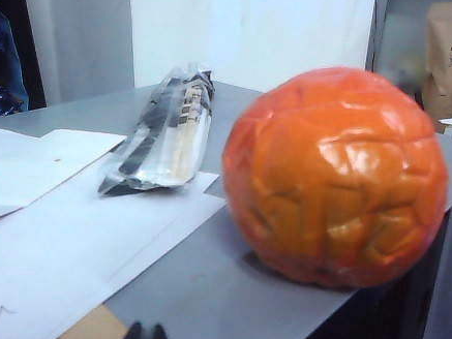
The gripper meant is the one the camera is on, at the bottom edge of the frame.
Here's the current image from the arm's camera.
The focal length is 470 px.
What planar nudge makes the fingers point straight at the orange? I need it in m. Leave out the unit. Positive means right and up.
(+0.050, +0.005)
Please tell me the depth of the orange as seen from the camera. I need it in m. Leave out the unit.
0.136
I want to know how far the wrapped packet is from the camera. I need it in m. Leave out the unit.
0.297
